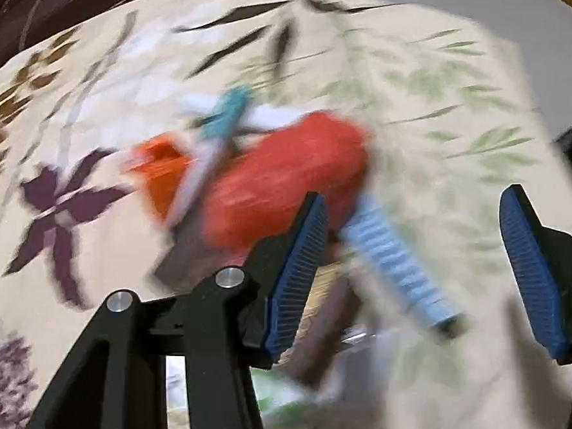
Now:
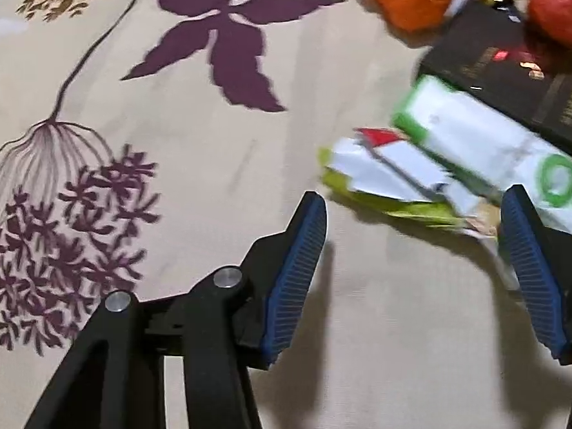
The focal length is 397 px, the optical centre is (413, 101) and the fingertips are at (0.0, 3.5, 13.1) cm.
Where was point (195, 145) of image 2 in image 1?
[45, 336]
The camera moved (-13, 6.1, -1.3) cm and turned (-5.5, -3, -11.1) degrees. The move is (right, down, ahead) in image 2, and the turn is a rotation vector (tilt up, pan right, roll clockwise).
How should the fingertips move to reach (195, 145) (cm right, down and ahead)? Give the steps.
Same point in image 1: (45, 336)
Lens distortion: too large to triangulate
Estimated depth ≈ 15.3 cm
Right of the camera ≈ -9.5 cm
Down from the camera ≈ 1.9 cm
From the fingertips = (right, down, depth) − fingertips = (-9.5, 1.9, 15.3) − (0.0, 3.5, 13.1) = (-9.5, -1.6, 2.2) cm
Would the fingertips close on that exact spot? no
